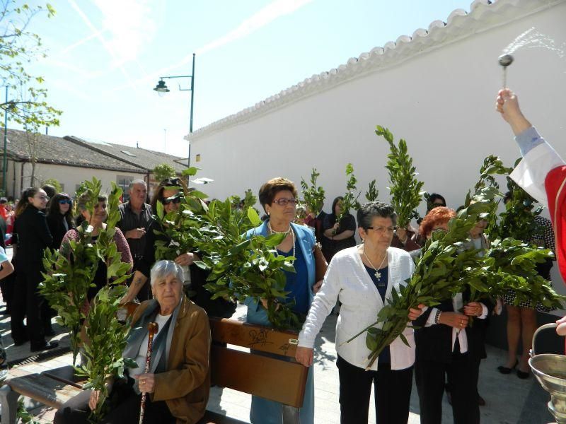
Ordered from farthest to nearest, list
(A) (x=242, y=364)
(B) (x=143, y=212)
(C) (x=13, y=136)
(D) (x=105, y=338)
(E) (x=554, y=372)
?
1. (C) (x=13, y=136)
2. (B) (x=143, y=212)
3. (A) (x=242, y=364)
4. (D) (x=105, y=338)
5. (E) (x=554, y=372)

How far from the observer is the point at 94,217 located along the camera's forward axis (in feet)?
10.8

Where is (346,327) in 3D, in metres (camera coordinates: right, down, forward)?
(0.38, 0.70, 2.44)

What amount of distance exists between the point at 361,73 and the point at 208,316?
6.35m

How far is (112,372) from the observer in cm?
235

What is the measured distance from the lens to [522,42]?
1.79m

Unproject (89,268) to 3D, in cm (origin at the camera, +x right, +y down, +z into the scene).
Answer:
(-120, 35, 250)

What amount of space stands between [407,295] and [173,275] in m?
1.53

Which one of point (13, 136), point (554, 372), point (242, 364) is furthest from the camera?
point (13, 136)

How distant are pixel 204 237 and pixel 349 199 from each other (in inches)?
170

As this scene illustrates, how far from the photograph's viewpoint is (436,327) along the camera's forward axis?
2.63 meters

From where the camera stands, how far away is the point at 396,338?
2283 mm

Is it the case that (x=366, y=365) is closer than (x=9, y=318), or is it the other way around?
(x=366, y=365)

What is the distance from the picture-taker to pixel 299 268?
2844 millimetres

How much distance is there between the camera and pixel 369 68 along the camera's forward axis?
25.0 ft

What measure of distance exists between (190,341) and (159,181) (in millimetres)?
1710

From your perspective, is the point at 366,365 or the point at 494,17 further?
the point at 494,17

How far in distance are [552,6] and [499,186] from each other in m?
2.20

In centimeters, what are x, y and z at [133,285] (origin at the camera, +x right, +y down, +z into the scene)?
(-121, 60, 328)

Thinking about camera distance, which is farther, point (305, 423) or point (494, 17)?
point (494, 17)

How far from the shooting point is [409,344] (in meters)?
2.41

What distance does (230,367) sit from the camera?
2736mm

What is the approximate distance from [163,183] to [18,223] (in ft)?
8.97
